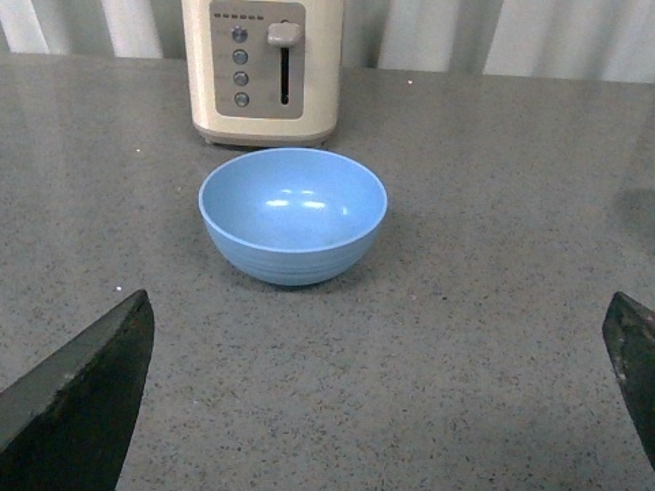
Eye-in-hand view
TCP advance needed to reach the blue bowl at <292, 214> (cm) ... 30.3
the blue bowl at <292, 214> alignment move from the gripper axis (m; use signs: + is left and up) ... [0.034, -0.167]
